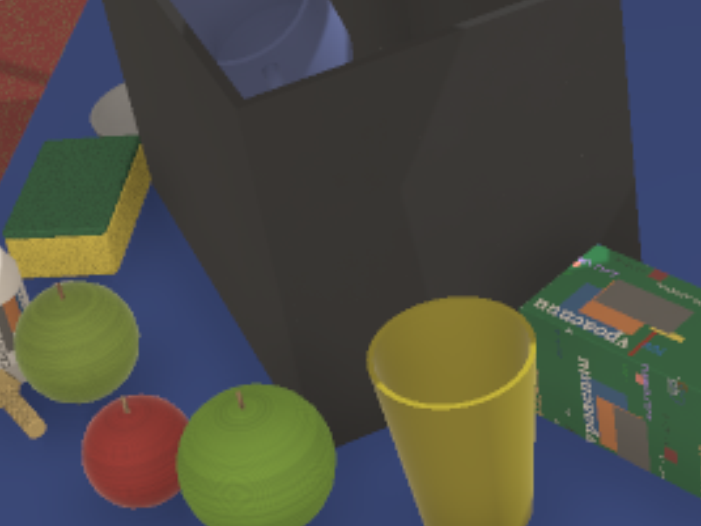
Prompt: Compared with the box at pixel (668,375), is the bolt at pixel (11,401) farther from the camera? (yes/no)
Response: yes

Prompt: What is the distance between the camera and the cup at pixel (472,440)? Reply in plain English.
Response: Looking through the camera, the cup at pixel (472,440) is about 81.8 centimetres away.

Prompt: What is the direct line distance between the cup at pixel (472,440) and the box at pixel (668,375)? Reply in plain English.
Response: Straight-line distance, the cup at pixel (472,440) to the box at pixel (668,375): 10.2 centimetres.

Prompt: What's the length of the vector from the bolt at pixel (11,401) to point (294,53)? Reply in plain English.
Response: The estimated distance from point (294,53) to the bolt at pixel (11,401) is 25.2 centimetres.

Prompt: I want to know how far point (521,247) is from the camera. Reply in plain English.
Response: The camera is separated from point (521,247) by 92.5 centimetres.

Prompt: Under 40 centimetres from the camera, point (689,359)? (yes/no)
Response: no

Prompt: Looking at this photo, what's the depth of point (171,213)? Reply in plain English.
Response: The distance from the camera to point (171,213) is 114.1 centimetres.

